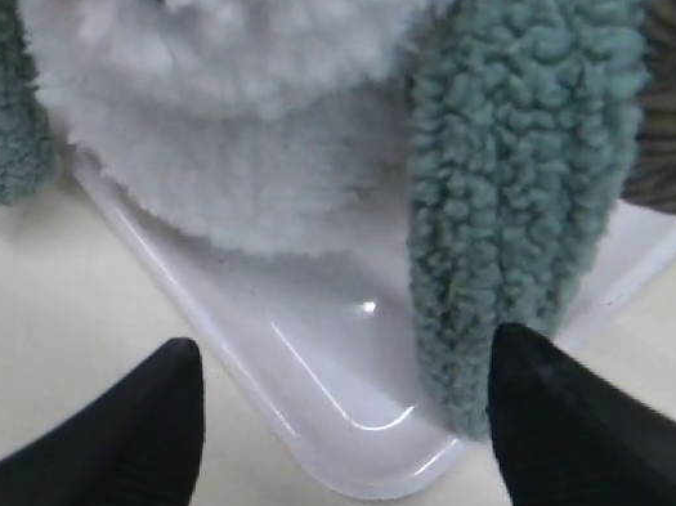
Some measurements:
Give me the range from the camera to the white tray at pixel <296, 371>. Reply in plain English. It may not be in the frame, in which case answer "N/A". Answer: It's 0.215 m away.
